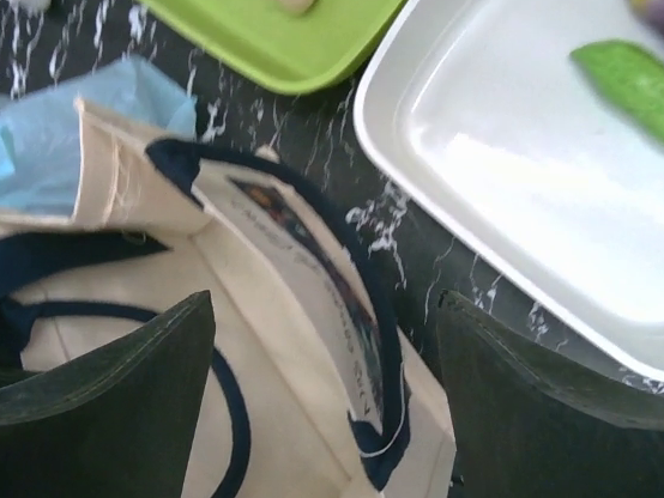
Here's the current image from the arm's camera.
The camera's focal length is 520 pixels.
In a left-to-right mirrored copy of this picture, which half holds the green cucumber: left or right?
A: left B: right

A

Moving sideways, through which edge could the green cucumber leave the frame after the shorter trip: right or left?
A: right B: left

A

